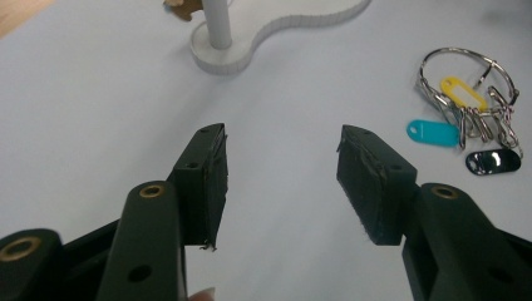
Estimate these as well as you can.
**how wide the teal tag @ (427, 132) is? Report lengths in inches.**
It's about 0.8 in across.

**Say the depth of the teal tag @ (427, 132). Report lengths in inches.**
The teal tag @ (427, 132) sits about 9.7 in away.

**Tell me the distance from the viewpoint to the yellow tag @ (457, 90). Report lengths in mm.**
Roughly 262 mm.

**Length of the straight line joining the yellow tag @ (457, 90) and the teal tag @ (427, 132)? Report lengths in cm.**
Close to 5.9 cm.

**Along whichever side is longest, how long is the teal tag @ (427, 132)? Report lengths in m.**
Somewhere around 0.047 m.

